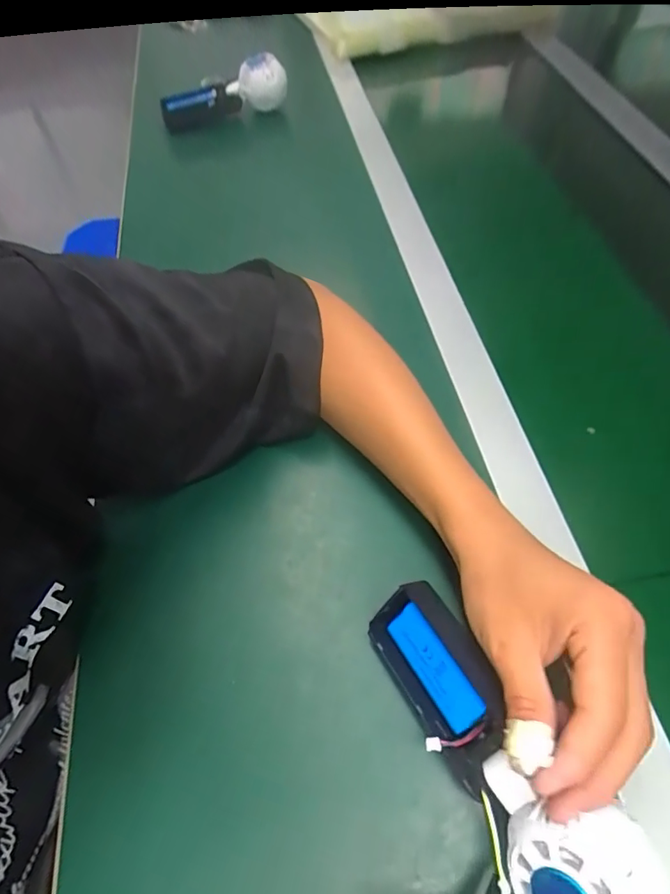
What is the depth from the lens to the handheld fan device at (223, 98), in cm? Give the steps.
Edge pixels: (160, 108), (287, 77)
Real size across the view ≈ 18.0 cm
Size in pixels = √((287 − 160)² + (108 − 77)²) = 131 px
Focal length ≈ 500 px
Depth = focal length × real size / size in pixels = 500 × 18.0 / 131 = 68.7 cm
